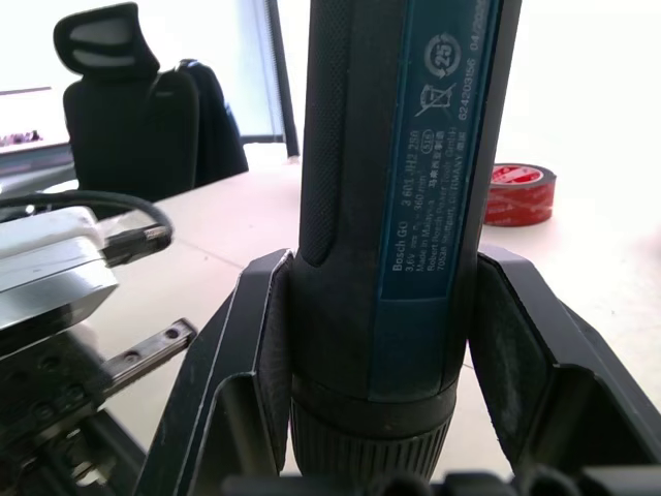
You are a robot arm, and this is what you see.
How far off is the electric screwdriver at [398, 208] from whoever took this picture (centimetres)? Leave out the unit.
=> 7
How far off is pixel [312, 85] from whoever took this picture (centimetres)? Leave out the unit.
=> 7
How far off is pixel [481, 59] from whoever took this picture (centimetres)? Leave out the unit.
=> 6
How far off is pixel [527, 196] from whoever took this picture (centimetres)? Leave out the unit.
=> 47
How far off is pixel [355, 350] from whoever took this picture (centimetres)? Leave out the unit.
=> 7
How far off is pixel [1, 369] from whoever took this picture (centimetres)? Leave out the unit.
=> 11
